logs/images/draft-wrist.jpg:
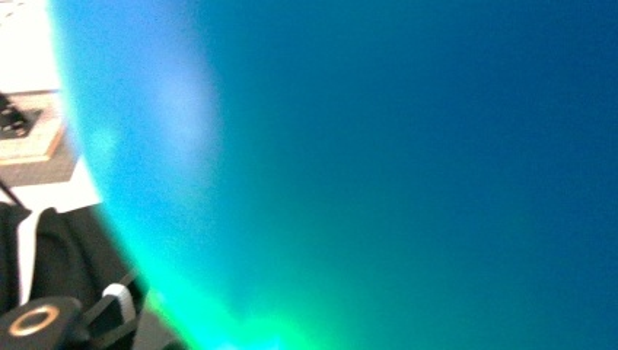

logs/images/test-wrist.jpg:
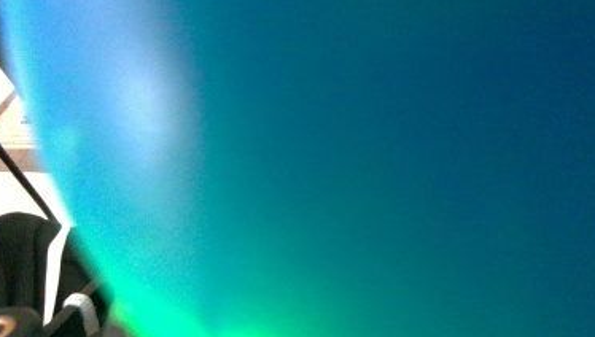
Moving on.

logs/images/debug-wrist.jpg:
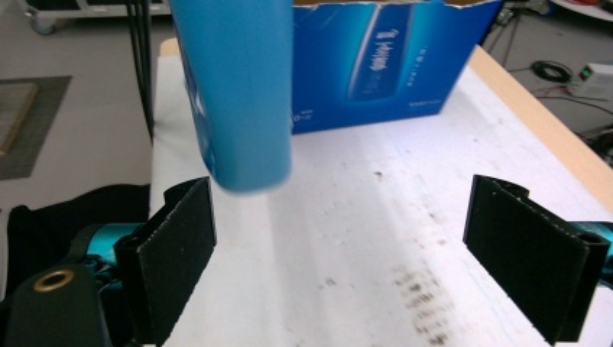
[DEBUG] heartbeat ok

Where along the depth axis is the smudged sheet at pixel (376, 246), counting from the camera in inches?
12.4
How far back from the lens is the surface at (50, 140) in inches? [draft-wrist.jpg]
49.0
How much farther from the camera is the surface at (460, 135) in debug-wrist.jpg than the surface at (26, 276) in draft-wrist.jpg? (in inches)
4.4
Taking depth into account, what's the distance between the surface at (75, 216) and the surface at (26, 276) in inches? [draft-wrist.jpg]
3.2
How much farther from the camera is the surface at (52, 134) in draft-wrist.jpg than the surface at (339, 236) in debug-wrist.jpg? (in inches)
37.3
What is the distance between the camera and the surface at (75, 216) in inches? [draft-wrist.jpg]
14.7
